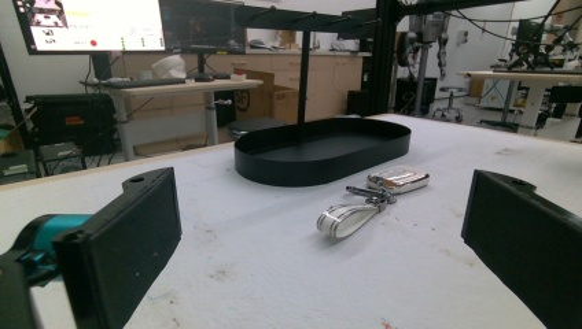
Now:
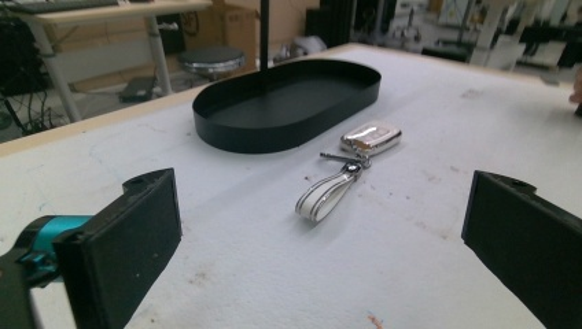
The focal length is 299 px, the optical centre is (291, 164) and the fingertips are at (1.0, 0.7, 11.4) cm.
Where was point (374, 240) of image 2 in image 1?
[394, 260]
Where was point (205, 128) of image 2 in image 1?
[242, 162]
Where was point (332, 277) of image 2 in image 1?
[348, 286]
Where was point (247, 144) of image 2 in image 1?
[279, 177]
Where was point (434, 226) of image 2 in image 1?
[459, 254]
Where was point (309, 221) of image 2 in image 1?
[330, 238]
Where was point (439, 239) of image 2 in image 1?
[465, 265]
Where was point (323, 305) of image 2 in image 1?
[336, 308]
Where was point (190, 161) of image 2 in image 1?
[225, 188]
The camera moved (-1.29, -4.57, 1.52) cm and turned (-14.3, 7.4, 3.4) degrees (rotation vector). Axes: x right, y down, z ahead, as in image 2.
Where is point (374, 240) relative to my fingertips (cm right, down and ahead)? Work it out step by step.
Same point in image 1: (394, 260)
Lens distortion: small
Without the rotation = (394, 260) rotated by (14.3, -7.4, -3.4) degrees = (352, 176)
Disparity in y = 176 - 240 = -64 px
Pixels from centre = 176 - 164 = 12 px
Depth = (focal length * move down - pixels from centre * move ahead) / disparity = (299 * (-4.57) - 12 * 1.52) / (-64) = (-1366.43 - 18.24) / (-64) = -1384.67 / (-64) = 21.6 cm
Right of the camera = (x - centre x) * depth / focal length = (374 - 291) * 21.6 / 299 = 6.0 cm
Down from the camera = (y - centre y) * depth / focal length = (240 - 164) * 21.6 / 299 = 5.5 cm
Offset = (right, down, depth) - fingertips = (6.0, 5.5, 21.6) - (1.0, 0.7, 11.4) = (5.0, 4.8, 10.2) cm
Between the fingers? no
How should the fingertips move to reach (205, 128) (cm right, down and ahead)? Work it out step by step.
Same point in image 1: (242, 162)
Lens distortion: small
Without the rotation = (242, 162) rotated by (14.3, -7.4, -3.4) degrees = (196, 89)
Disparity in y = 89 - 128 = -39 px
Pixels from centre = 89 - 164 = -75 px
Depth = (focal length * move down - pixels from centre * move ahead) / disparity = (299 * (-4.57) - (-75) * 1.52) / (-39) = (-1366.43 - (-114)) / (-39) = -1252.43 / (-39) = 32.1 cm
Right of the camera = (x - centre x) * depth / focal length = (205 - 291) * 32.1 / 299 = -9.2 cm
Down from the camera = (y - centre y) * depth / focal length = (128 - 164) * 32.1 / 299 = -3.9 cm
Offset = (right, down, depth) - fingertips = (-9.2, -3.9, 32.1) - (1.0, 0.7, 11.4) = (-10.2, -4.6, 20.7) cm
Between the fingers? no
